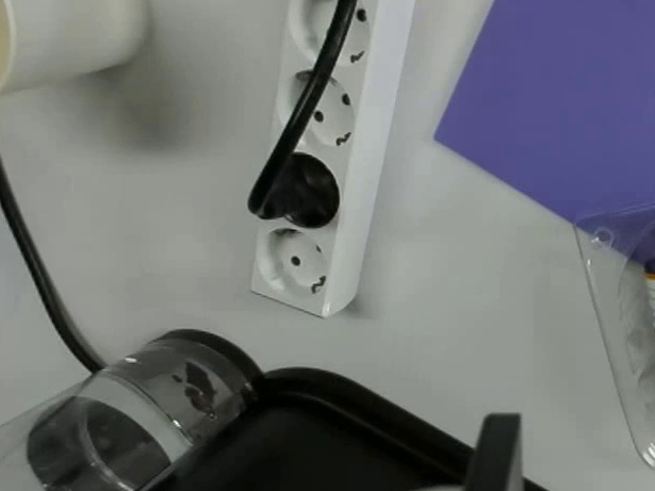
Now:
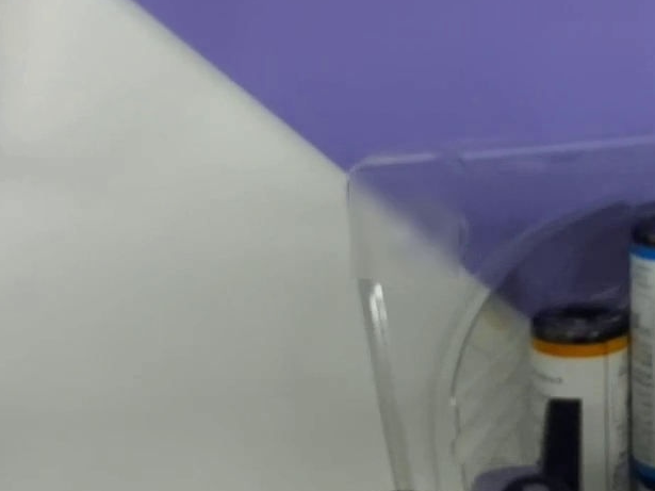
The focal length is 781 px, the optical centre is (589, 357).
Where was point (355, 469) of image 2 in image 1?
[570, 348]
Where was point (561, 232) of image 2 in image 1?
[652, 224]
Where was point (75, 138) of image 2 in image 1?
[435, 214]
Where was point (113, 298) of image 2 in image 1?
[454, 283]
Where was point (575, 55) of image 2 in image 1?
[648, 148]
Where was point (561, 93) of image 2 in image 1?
[644, 164]
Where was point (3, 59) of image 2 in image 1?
[404, 185]
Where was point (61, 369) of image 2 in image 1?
[432, 318]
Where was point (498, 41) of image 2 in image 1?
[615, 147]
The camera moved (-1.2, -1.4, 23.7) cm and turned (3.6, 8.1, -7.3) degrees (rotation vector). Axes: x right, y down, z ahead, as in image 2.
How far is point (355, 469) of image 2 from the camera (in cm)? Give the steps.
In image 1: (570, 348)
Lens distortion: small
Corrected for the turn = (570, 348) rotated by (-3.6, -8.1, 7.3) degrees = (457, 388)
Parallax in x = 457 - 355 = 102 px
Pixels from centre = 457 - 589 = -132 px
Depth = (focal length * move right - pixels from centre * move ahead) / parallax = (781 * (-1.2) - (-132) * 23.7) / 102 = (-937.2 - (-3128.4)) / 102 = 2191.2 / 102 = 21.5 cm
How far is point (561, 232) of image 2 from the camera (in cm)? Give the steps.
In image 1: (652, 224)
Lens distortion: small
Corrected for the turn = (652, 224) rotated by (-3.6, -8.1, 7.3) degrees = (555, 276)
Parallax in y = 276 - 232 = 44 px
Pixels from centre = 276 - 357 = -81 px
Depth = (focal length * move down - pixels from centre * move ahead) / parallax = (781 * (-1.4) - (-81) * 23.7) / 44 = (-1093.4 - (-1919.7)) / 44 = 826.3 / 44 = 18.8 cm
